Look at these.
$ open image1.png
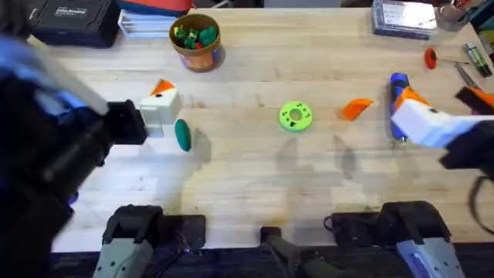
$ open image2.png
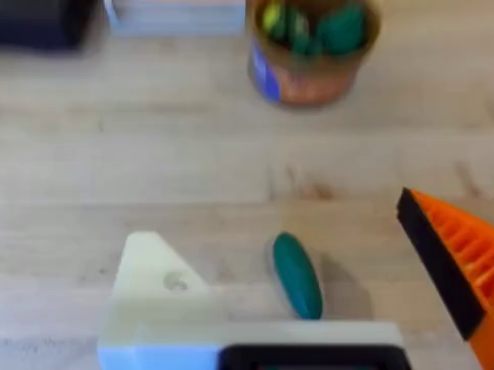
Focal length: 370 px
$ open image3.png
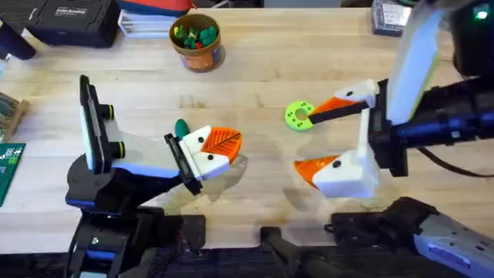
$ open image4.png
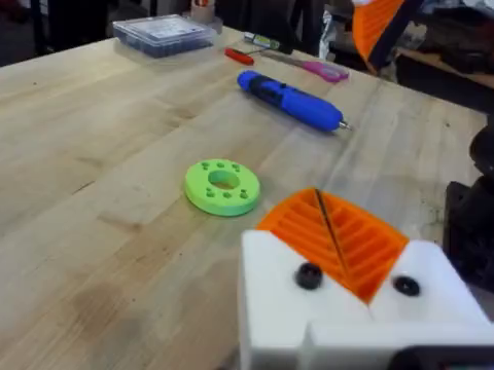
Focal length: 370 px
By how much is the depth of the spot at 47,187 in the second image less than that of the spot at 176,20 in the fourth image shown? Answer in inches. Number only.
18.0
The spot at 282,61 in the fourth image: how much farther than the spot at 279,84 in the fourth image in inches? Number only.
8.6
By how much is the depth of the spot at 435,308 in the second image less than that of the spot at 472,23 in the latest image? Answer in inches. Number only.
53.9
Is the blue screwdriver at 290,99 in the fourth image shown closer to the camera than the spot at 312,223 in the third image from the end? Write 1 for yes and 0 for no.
0
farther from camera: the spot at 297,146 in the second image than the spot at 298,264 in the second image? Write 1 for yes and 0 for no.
1
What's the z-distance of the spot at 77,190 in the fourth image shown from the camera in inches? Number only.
15.8
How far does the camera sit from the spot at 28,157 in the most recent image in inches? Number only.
16.9
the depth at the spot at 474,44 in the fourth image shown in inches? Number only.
70.1
